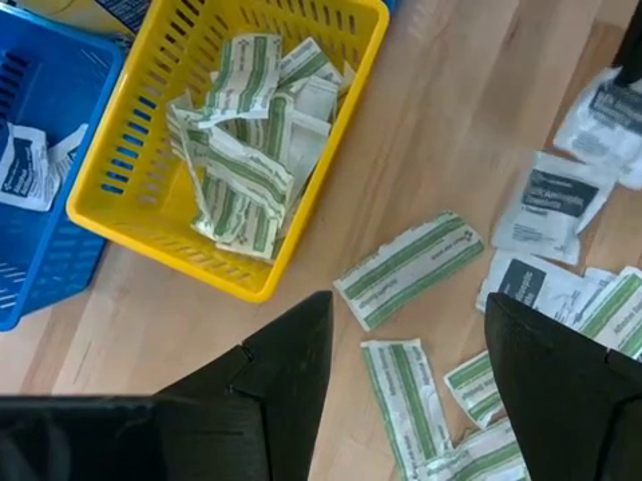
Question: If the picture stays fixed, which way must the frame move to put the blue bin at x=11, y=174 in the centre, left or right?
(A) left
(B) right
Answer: (A) left

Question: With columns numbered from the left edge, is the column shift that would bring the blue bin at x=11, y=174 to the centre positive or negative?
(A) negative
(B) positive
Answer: (B) positive

